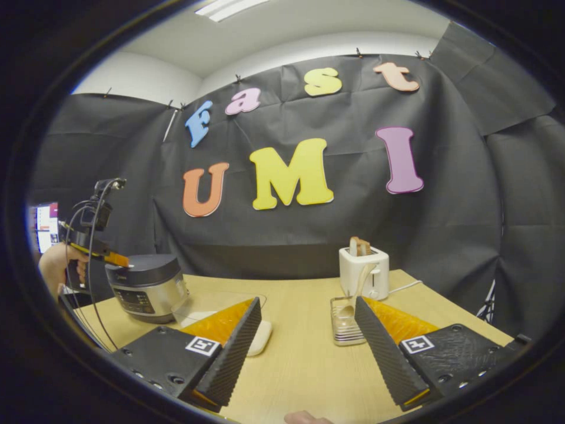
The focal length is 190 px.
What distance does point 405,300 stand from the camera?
1.337 ft

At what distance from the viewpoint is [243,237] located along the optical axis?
0.859 m

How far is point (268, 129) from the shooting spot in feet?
2.842

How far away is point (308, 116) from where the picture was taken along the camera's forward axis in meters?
0.800

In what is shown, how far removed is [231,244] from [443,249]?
0.931 m

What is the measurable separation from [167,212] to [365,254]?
109.2 centimetres

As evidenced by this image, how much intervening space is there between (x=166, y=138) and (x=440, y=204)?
5.606ft

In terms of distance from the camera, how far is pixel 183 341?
65 mm

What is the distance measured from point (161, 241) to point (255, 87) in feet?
4.020

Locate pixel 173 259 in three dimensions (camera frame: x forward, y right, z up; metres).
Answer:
(0.503, -0.336, -0.153)

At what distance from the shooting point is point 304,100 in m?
0.815

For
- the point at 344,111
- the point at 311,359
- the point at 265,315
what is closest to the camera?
the point at 311,359

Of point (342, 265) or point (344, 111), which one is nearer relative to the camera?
point (342, 265)

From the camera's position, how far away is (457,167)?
1.685 ft

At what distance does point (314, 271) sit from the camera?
2.481 feet

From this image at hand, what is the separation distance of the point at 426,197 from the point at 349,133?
0.426 metres

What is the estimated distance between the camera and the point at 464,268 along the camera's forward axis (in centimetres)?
47.6

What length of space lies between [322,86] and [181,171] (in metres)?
0.972

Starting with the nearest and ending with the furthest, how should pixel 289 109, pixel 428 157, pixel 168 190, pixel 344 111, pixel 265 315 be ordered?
pixel 265 315 → pixel 428 157 → pixel 344 111 → pixel 289 109 → pixel 168 190

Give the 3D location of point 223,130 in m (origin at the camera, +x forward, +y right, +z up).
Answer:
(0.991, -0.347, 0.536)

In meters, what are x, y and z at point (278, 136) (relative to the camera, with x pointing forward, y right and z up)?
(0.841, -0.025, 0.400)

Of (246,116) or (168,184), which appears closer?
(246,116)

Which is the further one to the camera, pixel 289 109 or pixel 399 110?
pixel 289 109
